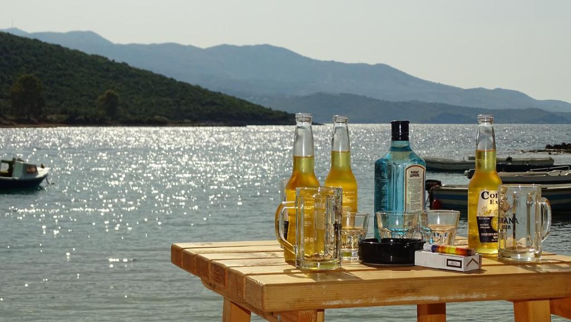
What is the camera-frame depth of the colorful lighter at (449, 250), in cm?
238.5
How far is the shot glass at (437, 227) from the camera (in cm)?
264.6
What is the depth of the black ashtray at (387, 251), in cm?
243.2
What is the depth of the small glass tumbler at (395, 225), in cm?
255.3
